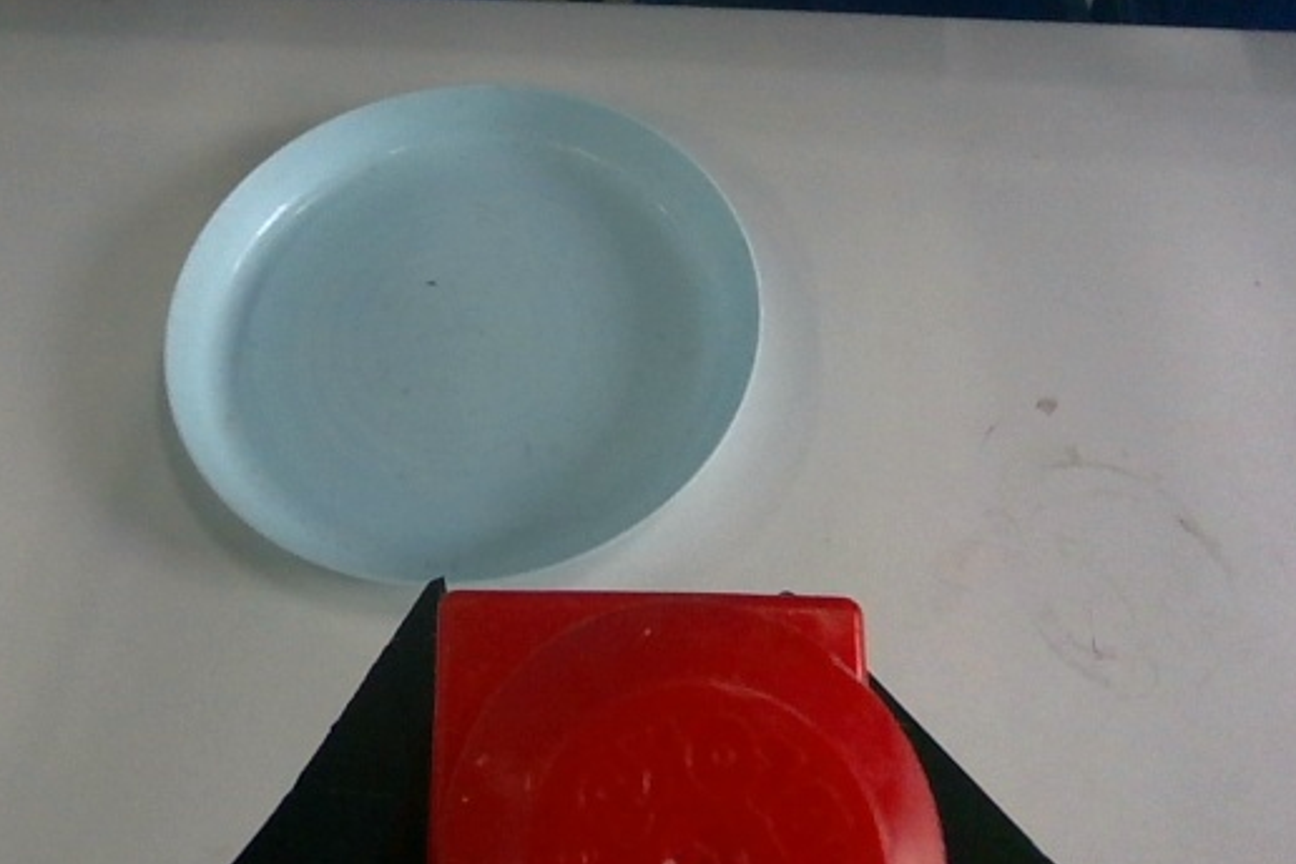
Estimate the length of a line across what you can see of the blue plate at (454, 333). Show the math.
Physical size ≈ 18.0 cm
Edge pixels: (165, 348), (760, 318)
Size in pixels = √((760 - 165)² + (348 - 318)²) = 596 px
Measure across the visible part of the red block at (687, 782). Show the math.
Physical size ≈ 3.3 cm
Edge pixels: (430, 782), (928, 782)
Size in pixels = 928 - 430 = 498 px
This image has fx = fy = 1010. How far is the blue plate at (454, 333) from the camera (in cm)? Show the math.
Distance from the camera = focal length · physical size / size in pixels = 1010 · 18.0 / 596 = 30.5 cm
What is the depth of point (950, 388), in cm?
30.5
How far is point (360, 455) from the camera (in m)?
0.30
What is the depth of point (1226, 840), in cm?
23.8
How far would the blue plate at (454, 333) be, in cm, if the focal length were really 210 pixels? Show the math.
Distance from the camera = focal length · physical size / size in pixels = 210 · 18.0 / 596 = 6.3 cm
